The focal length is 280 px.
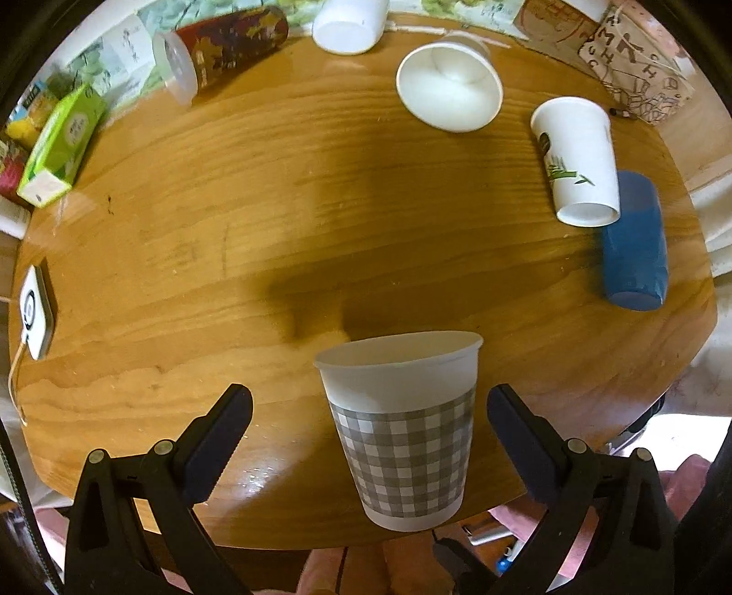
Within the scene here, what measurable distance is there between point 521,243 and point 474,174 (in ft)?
0.19

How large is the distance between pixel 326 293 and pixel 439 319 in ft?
0.22

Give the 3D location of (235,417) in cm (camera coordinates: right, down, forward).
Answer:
(-4.9, 4.2, 9.1)

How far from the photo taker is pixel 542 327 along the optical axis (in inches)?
6.36

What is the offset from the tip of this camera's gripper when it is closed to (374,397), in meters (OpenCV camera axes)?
(0.003, -0.006, -0.043)

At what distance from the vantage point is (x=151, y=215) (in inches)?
6.11

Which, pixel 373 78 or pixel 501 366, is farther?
pixel 373 78

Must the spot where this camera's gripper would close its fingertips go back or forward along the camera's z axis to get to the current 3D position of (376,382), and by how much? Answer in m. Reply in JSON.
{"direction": "back", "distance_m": 0.044}

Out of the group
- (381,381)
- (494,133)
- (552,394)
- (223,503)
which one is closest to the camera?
(381,381)

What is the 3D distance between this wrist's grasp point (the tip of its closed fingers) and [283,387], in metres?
0.05

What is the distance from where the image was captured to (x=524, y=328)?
0.527 feet

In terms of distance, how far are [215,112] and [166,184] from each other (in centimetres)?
7.5

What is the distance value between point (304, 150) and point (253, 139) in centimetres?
4.3

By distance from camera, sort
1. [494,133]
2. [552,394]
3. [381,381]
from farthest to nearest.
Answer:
[494,133], [552,394], [381,381]

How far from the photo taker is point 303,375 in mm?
150

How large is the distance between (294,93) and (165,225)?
144 mm

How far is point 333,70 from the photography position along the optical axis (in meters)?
0.18

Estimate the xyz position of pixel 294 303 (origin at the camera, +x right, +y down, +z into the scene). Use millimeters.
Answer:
(-40, -2, 154)

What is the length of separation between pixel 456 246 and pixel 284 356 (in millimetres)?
121

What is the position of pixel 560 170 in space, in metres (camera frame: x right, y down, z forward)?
(0.133, -0.093, 0.142)

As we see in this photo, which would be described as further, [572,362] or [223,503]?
[572,362]

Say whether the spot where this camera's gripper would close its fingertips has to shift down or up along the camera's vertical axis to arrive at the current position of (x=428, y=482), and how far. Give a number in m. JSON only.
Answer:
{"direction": "down", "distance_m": 0.033}

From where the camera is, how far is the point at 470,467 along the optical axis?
14.8 cm

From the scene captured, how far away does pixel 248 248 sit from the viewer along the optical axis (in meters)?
0.16

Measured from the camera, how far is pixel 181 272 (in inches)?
5.99

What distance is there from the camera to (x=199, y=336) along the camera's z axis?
0.15 metres

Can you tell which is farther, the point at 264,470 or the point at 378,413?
the point at 264,470
